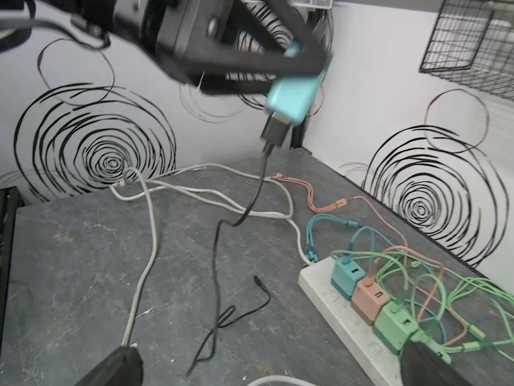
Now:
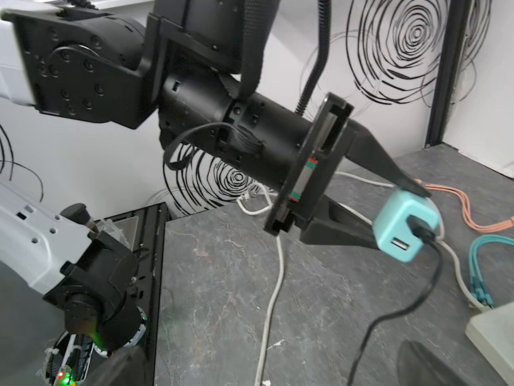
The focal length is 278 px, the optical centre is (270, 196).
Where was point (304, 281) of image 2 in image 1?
[176, 257]
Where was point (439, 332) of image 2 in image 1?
[281, 285]
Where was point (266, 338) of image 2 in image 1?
[135, 308]
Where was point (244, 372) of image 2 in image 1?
[110, 341]
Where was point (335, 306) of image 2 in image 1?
[203, 274]
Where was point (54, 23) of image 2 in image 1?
moved
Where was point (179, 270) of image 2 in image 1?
[35, 257]
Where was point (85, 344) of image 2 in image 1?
out of view
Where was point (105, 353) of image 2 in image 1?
out of view
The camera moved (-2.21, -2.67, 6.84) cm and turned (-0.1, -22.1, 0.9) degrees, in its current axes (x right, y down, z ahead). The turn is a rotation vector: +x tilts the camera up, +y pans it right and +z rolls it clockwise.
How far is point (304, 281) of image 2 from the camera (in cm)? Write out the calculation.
In image 1: (176, 257)
Lens distortion: small, but non-square pixels can throw off triangulation
Estimated depth ≈ 43.9 cm
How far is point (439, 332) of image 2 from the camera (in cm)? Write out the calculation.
In image 1: (281, 285)
Lens distortion: small, but non-square pixels can throw off triangulation
Estimated depth ≈ 35.0 cm
